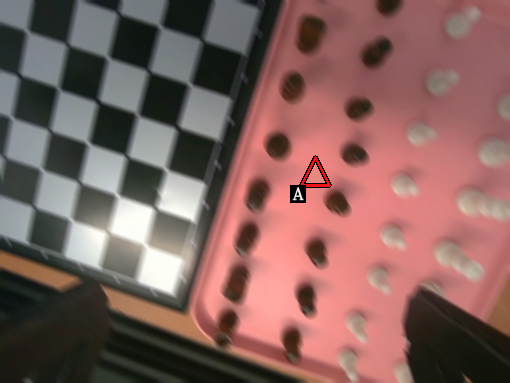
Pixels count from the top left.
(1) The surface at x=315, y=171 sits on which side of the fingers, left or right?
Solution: Right
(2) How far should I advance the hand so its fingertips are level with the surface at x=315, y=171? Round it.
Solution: 6 inches
